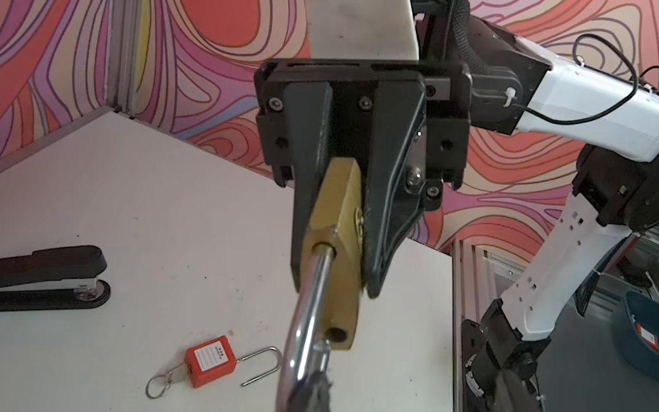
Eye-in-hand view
Is pixel [609, 80] less than 30 inches away from where the picture was taken? Reply YES or NO.
Answer: YES.
Pixel [15, 269] and pixel [654, 115]: which is further from the camera? Answer in a sentence.
Answer: Of pixel [15, 269] and pixel [654, 115], the camera is farther from pixel [15, 269].
Give me the depth of pixel [484, 5]. No need to be exact. Answer in a sentence.
Answer: Pixel [484, 5] sits 25 inches from the camera.
Please identify which of pixel [218, 350] and pixel [233, 289] is nearest the camera. Answer in a sentence.
Answer: In the comparison between pixel [218, 350] and pixel [233, 289], the closer to the camera is pixel [218, 350].
